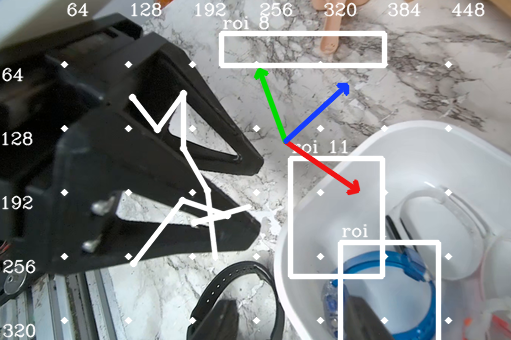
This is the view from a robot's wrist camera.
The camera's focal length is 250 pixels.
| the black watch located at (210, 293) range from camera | 21.8cm |
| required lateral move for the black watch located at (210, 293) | left |
